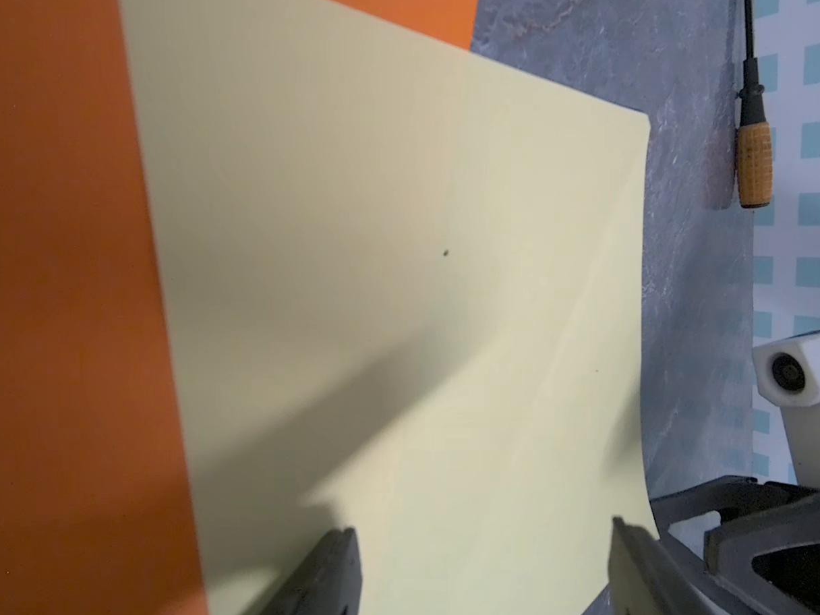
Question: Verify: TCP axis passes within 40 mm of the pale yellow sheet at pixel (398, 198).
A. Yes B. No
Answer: B

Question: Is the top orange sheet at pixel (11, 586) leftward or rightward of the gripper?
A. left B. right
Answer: A

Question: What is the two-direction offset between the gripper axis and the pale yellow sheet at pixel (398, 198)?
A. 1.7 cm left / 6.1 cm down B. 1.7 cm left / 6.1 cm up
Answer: B

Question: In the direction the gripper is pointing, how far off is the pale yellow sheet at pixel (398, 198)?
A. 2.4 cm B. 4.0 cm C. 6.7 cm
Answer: B

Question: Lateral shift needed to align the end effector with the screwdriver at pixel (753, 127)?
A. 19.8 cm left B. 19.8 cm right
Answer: B

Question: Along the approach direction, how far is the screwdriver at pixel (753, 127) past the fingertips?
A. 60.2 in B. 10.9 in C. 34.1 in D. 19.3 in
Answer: B

